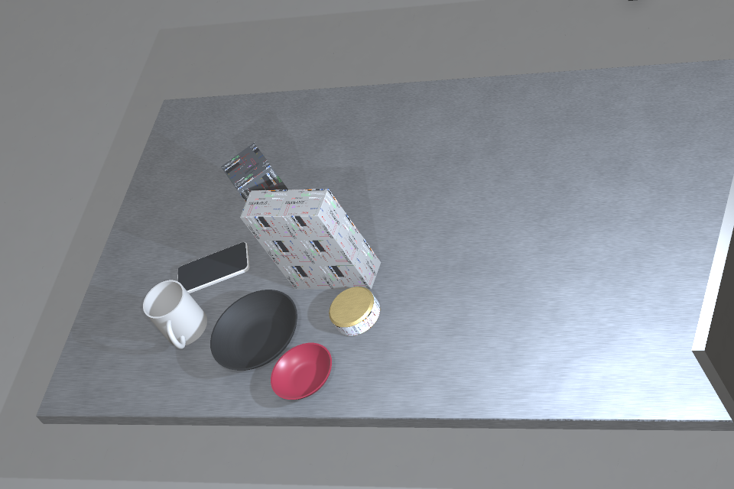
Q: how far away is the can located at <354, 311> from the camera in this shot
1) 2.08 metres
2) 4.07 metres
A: 2
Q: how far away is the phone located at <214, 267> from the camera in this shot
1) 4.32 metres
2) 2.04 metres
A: 1
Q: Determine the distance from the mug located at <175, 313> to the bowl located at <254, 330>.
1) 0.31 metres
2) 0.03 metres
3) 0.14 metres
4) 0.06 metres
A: 3
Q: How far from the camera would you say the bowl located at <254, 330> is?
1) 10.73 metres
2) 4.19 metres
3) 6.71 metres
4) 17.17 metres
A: 2
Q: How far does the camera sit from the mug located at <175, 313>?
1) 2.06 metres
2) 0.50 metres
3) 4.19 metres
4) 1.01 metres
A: 3
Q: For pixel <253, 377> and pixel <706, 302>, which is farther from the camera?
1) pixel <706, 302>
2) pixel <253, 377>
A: 2
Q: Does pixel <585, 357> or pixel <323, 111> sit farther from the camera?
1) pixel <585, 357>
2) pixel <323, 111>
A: 2
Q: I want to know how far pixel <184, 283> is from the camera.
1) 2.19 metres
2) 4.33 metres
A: 2
